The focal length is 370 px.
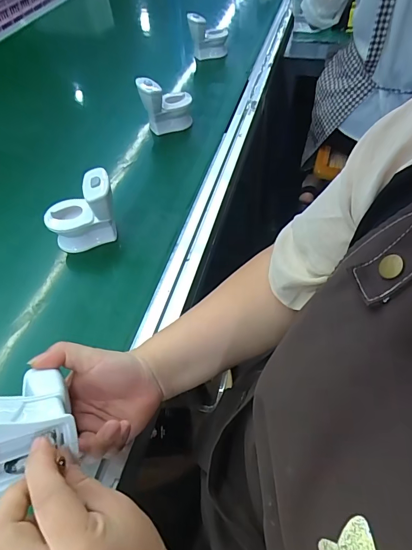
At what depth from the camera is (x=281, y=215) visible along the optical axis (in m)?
1.65

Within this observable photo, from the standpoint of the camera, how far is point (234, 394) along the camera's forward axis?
1.476 ft

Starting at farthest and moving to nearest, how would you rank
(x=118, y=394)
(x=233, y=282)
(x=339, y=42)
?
(x=339, y=42), (x=233, y=282), (x=118, y=394)

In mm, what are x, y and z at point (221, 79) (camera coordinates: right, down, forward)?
(37, -484, 914)

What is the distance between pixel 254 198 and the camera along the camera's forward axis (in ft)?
4.98

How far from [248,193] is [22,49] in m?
0.88

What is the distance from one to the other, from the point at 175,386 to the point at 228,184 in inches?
16.05

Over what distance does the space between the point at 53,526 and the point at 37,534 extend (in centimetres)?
1.4

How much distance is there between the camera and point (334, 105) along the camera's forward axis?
1.01 m

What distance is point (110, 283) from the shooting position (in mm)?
523

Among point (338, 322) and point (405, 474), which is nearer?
point (405, 474)

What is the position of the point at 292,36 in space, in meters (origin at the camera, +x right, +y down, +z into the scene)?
(0.271, -0.746, 1.157)

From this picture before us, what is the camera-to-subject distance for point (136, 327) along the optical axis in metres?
0.48

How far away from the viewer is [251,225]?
163.9cm

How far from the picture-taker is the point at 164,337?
38.3cm

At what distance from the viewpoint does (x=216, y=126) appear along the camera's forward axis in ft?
2.68

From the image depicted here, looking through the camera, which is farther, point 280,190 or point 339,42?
point 280,190

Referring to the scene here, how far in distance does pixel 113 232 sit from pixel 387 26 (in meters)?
0.73

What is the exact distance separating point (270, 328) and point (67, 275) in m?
0.30

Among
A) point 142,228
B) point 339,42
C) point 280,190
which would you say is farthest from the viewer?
point 280,190

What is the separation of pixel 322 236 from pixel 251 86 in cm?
66.9

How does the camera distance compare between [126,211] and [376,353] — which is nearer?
[376,353]

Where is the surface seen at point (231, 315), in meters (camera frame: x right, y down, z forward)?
(0.027, 0.043, 0.391)
